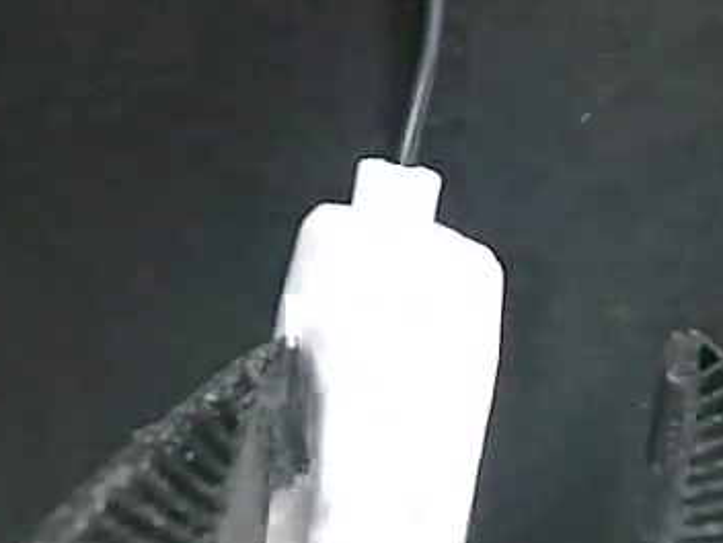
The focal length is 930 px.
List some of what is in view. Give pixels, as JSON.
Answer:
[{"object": "white socket block", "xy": [391, 408]}]

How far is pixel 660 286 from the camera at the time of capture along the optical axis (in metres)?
0.134

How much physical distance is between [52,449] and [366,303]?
0.058 m

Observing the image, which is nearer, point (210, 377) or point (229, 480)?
point (229, 480)

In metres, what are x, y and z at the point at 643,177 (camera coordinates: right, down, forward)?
(0.040, -0.013, 0.130)

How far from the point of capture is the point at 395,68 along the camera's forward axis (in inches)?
4.95

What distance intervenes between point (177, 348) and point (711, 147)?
0.080 m

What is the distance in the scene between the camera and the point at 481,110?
0.127m

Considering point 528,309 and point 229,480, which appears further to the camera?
point 528,309

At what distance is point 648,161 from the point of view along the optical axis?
12.9 cm

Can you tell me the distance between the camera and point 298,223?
13.0 centimetres

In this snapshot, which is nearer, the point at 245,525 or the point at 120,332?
the point at 245,525

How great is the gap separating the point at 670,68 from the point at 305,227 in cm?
5.5

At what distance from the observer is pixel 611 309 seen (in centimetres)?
13.5

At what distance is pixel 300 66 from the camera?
12.5 centimetres

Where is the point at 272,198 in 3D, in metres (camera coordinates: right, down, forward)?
(-0.012, -0.010, 0.129)

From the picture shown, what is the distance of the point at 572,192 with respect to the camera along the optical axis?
13.0 cm

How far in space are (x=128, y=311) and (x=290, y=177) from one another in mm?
30
